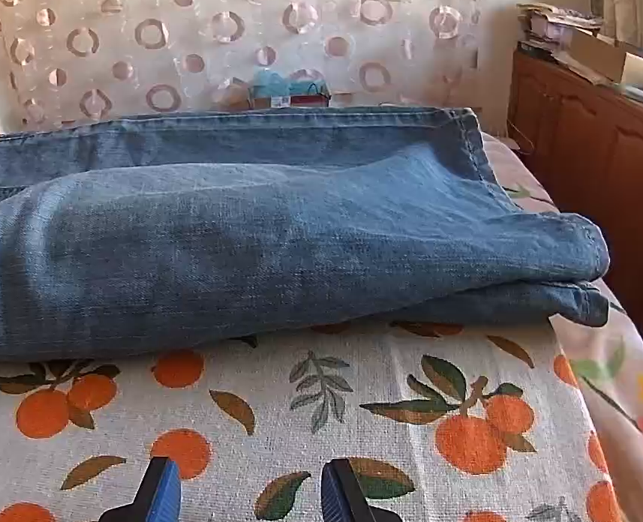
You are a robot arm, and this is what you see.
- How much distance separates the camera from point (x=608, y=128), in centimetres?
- 123.7cm.
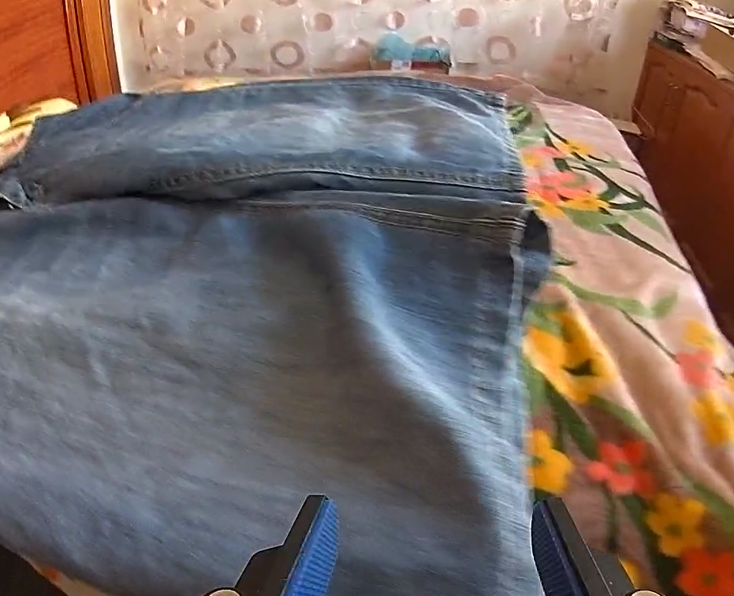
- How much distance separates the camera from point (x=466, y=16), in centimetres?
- 183.5cm.
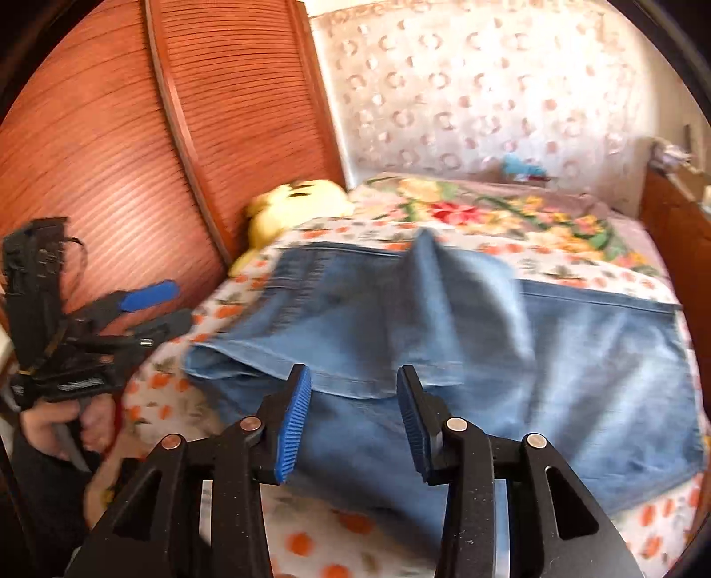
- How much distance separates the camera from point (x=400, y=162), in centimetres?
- 185.0cm.
